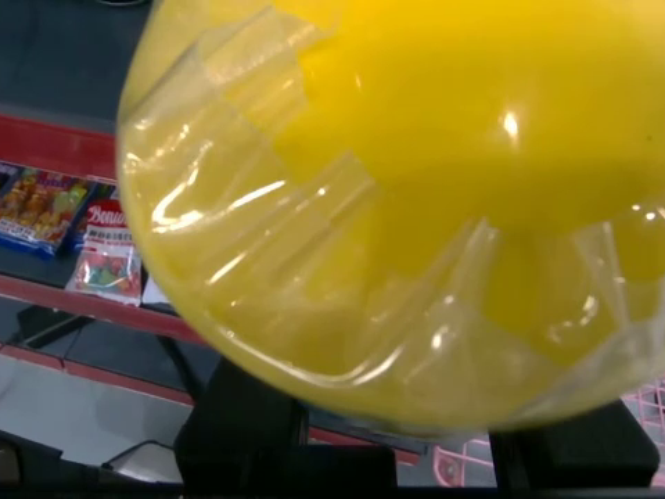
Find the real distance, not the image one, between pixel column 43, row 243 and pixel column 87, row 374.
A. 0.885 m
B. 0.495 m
B. 0.495 m

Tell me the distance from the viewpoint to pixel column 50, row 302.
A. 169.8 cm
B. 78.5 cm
B. 78.5 cm

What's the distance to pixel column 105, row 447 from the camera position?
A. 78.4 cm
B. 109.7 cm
B. 109.7 cm

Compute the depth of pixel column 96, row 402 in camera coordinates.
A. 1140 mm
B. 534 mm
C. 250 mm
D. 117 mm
A. 1140 mm

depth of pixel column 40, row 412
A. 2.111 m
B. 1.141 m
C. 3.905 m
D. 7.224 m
B. 1.141 m

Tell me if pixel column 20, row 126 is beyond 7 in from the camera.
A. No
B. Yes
B. Yes

